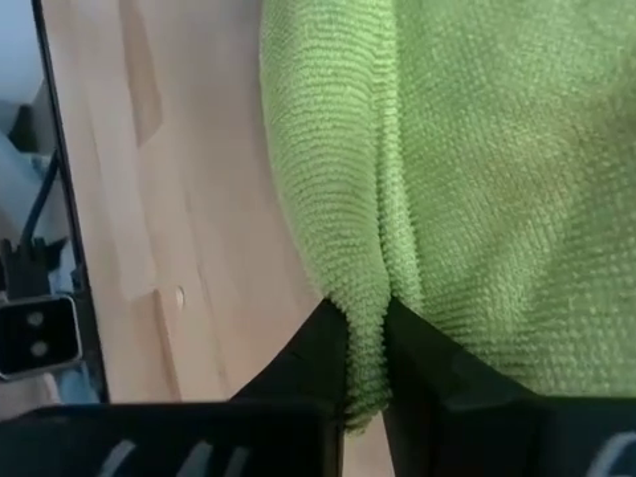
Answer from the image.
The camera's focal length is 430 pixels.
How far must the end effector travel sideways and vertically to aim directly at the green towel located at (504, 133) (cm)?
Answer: Right 3.0 cm, then up 4.5 cm
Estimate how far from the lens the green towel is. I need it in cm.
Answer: 9.4 cm
